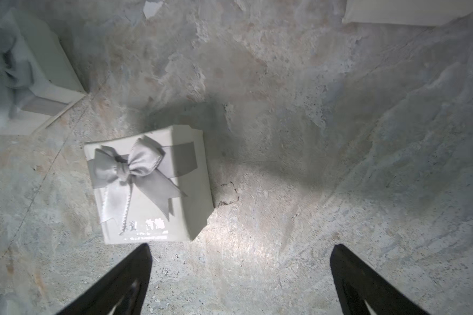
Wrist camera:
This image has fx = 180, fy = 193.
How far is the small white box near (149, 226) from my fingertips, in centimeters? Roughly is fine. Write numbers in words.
Seven centimetres
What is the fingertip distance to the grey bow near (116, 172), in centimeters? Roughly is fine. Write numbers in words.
Ten centimetres
